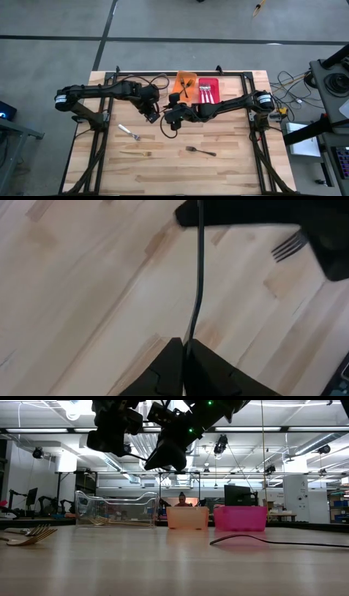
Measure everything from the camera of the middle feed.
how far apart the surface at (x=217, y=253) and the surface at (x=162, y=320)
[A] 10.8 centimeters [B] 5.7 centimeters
A
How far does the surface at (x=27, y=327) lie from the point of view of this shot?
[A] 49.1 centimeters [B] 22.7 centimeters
B
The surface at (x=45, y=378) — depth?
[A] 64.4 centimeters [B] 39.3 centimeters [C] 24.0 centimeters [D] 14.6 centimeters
C
